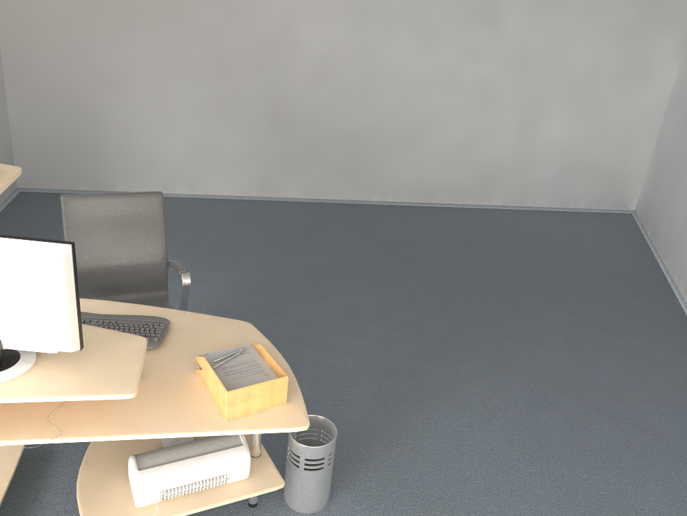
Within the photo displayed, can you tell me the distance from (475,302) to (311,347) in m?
1.50

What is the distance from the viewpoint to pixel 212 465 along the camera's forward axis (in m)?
2.24

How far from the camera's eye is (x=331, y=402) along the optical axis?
3.32m

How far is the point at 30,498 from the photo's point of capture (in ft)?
8.26

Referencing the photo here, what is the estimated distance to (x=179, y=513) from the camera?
7.16 ft

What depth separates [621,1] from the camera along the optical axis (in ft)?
20.6

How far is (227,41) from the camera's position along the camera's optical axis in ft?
18.7

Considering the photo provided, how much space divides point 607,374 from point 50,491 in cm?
327

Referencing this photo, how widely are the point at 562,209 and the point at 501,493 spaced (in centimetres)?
501

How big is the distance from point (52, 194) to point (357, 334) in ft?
12.2

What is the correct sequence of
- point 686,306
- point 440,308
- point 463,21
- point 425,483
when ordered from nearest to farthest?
point 425,483 < point 440,308 < point 686,306 < point 463,21

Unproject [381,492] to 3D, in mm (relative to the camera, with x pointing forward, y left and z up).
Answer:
(2751, -175, -1081)

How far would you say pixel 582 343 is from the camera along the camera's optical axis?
4.22 metres

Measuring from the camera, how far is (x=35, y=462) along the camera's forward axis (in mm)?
2705

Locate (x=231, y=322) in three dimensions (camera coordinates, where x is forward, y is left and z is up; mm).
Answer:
(2580, 487, -281)

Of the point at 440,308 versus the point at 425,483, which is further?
the point at 440,308

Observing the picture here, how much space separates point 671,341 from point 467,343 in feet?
5.24

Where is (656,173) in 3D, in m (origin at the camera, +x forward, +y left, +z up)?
(6.73, -3.54, 0.96)

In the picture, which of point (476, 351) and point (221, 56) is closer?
point (476, 351)

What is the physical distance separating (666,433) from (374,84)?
420 centimetres

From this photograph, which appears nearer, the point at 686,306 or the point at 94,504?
the point at 94,504

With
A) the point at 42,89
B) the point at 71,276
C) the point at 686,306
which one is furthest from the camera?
the point at 42,89

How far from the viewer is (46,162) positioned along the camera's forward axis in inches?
230
